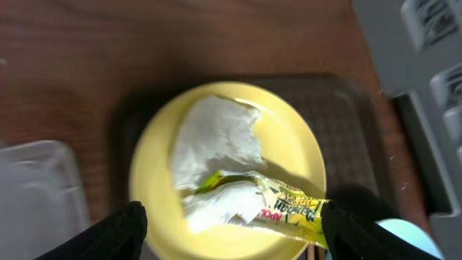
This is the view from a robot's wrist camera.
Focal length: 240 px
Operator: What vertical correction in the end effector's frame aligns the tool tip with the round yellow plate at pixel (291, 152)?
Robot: 2.4 inches down.
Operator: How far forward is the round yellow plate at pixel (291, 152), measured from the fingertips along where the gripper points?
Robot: Approximately 5.8 inches.
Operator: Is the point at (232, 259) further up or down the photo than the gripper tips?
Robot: Down.
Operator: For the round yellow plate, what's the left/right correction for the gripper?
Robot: 2.5 inches right.
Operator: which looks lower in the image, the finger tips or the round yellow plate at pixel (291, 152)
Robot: The finger tips.
